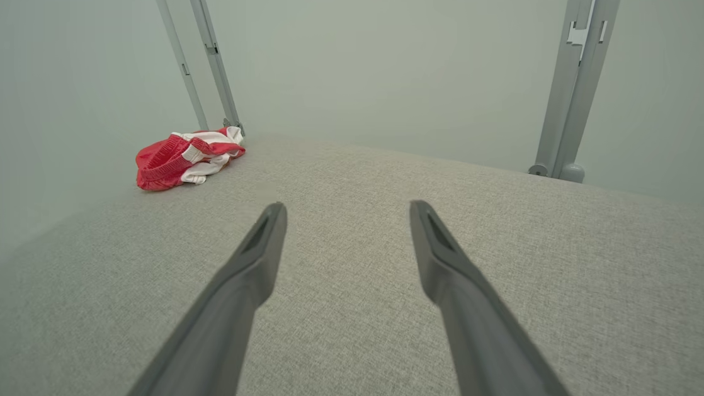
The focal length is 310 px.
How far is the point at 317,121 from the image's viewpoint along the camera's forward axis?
3.130 feet

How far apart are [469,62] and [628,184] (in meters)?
0.383

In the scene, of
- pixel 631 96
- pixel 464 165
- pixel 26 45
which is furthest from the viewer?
pixel 26 45

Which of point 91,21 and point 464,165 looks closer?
point 464,165

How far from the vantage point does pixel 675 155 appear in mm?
536

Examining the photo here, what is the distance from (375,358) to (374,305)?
3.9 centimetres

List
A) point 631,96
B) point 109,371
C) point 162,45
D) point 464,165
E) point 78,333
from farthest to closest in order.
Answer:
point 162,45
point 631,96
point 464,165
point 78,333
point 109,371

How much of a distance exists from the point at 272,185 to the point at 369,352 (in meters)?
0.260

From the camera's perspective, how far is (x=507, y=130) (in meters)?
0.664

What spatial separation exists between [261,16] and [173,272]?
2.776 feet

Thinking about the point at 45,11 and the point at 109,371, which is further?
the point at 45,11

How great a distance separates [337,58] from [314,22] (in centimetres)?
10.8

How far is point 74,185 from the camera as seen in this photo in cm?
79.5

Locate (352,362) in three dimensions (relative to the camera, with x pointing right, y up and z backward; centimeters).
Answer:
(0.0, -10.5, -20.1)

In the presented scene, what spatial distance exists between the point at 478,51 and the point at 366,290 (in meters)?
0.576

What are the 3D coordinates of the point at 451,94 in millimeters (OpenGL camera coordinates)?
(219, 229, -692)

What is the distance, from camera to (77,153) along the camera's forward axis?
2.562 feet

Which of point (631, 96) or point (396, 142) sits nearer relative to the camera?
point (631, 96)

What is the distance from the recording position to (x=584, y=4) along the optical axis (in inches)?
19.71

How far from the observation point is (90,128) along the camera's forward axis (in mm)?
792

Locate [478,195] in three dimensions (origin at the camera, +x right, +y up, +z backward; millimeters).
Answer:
(137, 3, -346)

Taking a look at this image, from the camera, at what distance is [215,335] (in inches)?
2.47

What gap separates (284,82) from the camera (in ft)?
3.119
